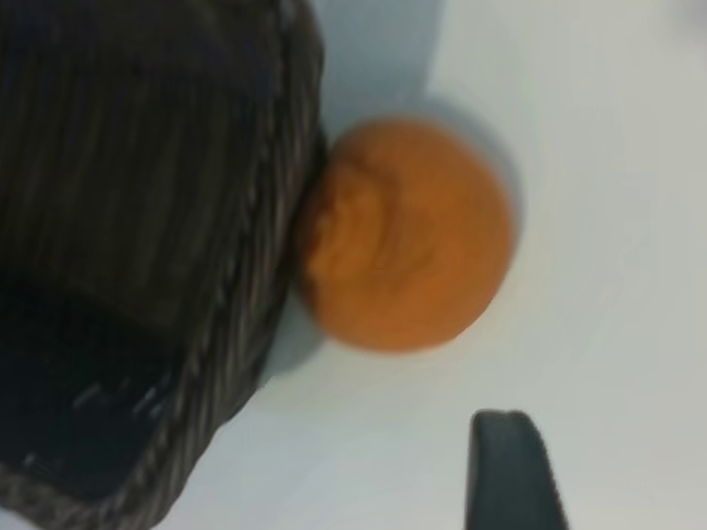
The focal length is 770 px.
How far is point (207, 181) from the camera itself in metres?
0.360

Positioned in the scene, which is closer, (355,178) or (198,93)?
(355,178)

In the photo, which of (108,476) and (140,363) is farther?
(140,363)

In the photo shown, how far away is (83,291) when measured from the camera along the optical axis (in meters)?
0.373

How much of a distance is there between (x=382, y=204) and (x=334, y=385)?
11.0cm

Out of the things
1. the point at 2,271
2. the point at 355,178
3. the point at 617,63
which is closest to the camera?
the point at 355,178

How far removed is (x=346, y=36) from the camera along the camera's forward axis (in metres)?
0.339

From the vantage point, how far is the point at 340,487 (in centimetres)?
33.6

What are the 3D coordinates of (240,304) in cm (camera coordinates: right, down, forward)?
(-3.5, 1.2, 23.7)

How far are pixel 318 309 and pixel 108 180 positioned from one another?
14.9cm

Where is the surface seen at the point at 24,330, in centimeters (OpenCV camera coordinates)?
(-15.4, 3.0, 36.2)

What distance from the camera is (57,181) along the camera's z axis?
38.4 cm

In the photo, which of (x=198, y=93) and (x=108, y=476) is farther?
(x=198, y=93)

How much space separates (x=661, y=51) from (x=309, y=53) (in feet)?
0.509

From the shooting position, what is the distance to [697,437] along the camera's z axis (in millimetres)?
300

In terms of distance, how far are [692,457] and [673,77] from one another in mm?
147

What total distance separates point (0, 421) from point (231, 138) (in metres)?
0.154

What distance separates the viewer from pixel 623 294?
30.9 cm

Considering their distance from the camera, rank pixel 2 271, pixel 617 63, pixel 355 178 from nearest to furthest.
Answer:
1. pixel 355 178
2. pixel 617 63
3. pixel 2 271

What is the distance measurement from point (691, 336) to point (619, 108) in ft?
0.307

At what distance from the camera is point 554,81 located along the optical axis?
1.047 feet

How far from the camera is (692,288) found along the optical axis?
30.3 centimetres

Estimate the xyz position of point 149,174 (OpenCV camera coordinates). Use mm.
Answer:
(-99, -44, 370)
